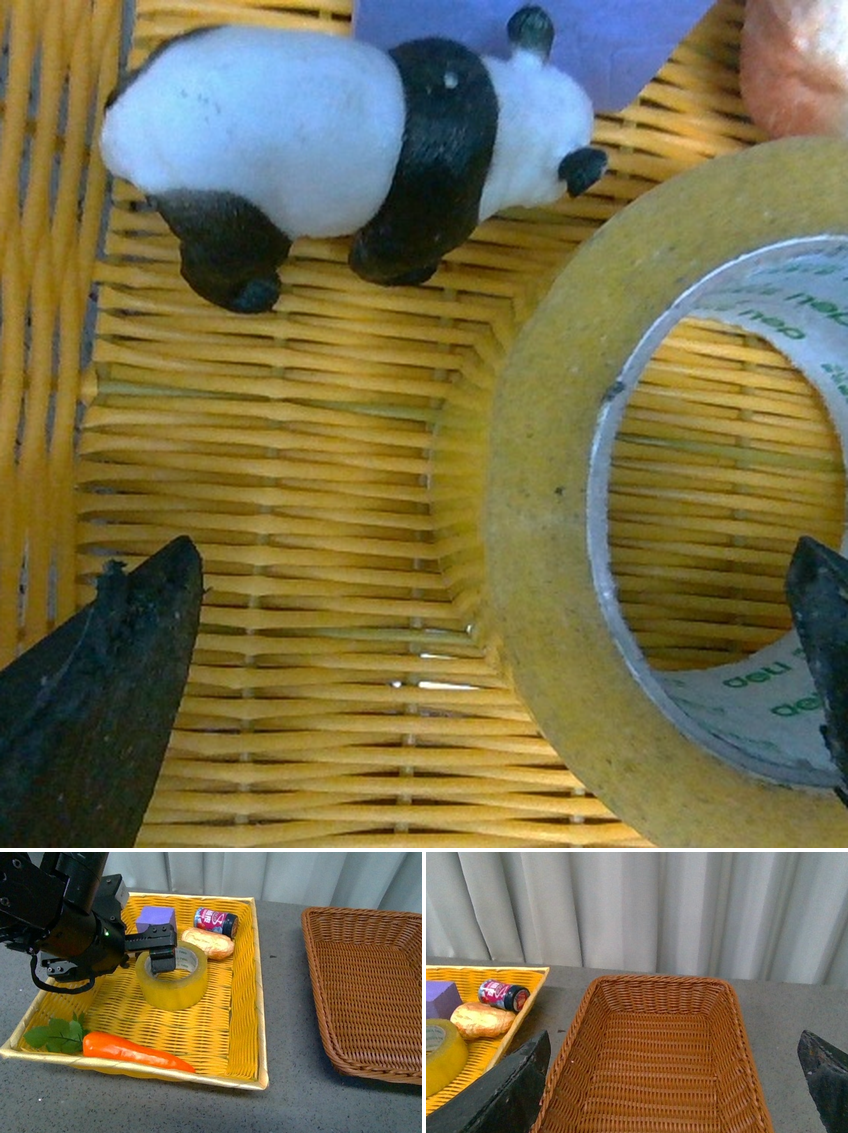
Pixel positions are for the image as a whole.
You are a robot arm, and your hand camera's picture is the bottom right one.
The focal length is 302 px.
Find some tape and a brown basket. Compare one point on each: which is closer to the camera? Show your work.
Tape: pixel (428, 1060), depth ≈ 38.9 cm
Brown basket: pixel (657, 981), depth ≈ 52.2 cm
Comparison: 38.9 < 52.2
Closer: tape
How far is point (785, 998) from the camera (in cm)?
60.1
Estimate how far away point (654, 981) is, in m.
0.523
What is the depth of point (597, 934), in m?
0.661
